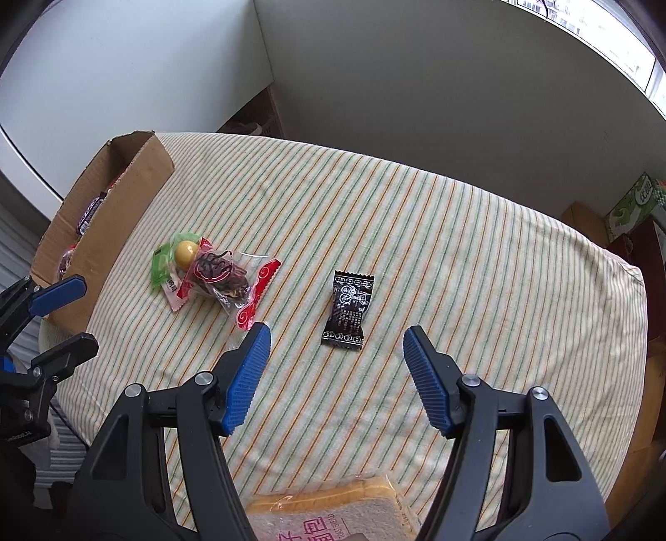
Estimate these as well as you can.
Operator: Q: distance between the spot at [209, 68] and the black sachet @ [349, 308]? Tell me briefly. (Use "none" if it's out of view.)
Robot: The distance of the spot at [209, 68] from the black sachet @ [349, 308] is about 606 mm.
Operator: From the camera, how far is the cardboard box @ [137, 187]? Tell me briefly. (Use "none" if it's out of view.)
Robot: The cardboard box @ [137, 187] has a depth from the camera of 224 mm.
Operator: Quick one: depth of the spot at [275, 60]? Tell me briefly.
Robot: In this image, the depth of the spot at [275, 60] is roughly 548 mm.
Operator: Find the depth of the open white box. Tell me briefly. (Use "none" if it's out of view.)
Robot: none
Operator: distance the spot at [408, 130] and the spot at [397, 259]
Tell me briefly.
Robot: The distance of the spot at [408, 130] from the spot at [397, 259] is about 579 mm.
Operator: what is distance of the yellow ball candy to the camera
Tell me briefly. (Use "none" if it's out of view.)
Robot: Seen from the camera, the yellow ball candy lies at a depth of 199 mm.
